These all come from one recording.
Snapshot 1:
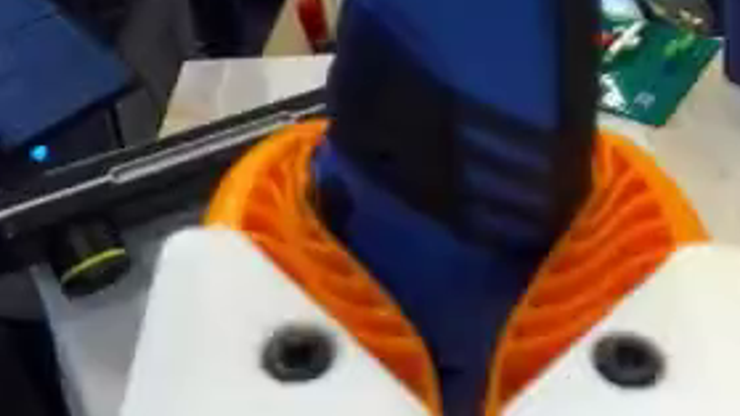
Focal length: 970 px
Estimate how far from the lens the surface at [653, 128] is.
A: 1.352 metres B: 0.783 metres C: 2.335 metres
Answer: B
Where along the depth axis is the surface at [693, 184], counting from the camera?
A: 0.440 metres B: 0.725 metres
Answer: B
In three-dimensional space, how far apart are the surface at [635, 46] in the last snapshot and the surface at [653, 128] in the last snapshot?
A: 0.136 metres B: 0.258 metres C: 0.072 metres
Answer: A
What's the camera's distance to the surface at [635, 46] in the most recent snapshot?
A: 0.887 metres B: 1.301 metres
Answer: A
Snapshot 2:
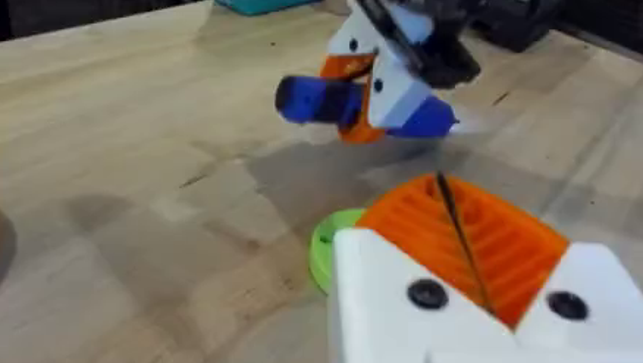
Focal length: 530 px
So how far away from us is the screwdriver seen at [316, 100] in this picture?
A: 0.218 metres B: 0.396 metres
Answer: B
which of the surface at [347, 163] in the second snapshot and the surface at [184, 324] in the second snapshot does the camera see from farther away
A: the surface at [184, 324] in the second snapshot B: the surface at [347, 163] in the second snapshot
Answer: B
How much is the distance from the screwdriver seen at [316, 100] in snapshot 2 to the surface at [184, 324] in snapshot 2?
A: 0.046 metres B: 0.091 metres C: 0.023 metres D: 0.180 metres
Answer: D
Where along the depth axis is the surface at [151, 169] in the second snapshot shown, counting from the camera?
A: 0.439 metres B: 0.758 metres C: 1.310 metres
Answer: A
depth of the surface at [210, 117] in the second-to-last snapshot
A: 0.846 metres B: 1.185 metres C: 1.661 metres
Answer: A
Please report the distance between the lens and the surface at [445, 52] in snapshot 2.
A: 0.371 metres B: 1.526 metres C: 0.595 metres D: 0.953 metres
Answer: A
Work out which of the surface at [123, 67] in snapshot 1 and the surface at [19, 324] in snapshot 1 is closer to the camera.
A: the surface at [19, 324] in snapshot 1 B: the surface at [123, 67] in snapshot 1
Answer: A
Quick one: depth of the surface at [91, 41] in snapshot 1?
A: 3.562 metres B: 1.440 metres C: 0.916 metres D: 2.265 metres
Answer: C
